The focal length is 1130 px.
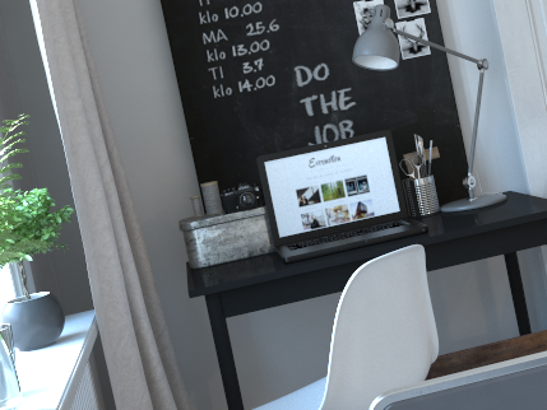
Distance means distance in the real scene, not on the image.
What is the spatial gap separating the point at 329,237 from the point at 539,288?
99 centimetres

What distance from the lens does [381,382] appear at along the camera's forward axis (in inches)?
110

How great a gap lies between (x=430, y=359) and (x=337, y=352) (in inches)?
13.4

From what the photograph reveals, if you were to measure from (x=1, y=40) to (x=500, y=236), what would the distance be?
1.76m

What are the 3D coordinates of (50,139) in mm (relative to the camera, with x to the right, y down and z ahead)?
(-761, -227, 3941)

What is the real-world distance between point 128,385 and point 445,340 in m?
1.36

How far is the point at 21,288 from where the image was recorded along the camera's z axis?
3.11 metres

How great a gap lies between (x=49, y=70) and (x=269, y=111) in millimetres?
1093

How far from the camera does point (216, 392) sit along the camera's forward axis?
4055 millimetres

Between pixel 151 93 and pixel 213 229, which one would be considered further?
pixel 151 93

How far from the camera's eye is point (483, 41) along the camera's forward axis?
404cm

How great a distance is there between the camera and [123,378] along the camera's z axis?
3208 millimetres

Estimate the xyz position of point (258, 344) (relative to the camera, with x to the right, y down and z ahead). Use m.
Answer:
(-0.05, 0.49, 4.06)

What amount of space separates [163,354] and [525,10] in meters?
1.70

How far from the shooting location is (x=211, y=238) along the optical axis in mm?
3641

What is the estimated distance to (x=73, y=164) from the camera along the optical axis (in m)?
3.07

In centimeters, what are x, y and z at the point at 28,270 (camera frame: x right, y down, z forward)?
(-68, 18, 325)

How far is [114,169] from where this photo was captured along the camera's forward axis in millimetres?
3644

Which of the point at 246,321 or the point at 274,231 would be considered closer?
the point at 274,231

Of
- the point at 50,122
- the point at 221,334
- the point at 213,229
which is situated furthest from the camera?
the point at 50,122

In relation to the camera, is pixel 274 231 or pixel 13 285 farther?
pixel 274 231

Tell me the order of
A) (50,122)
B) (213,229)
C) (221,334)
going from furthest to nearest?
(50,122), (213,229), (221,334)

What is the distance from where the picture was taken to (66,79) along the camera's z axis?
3140mm
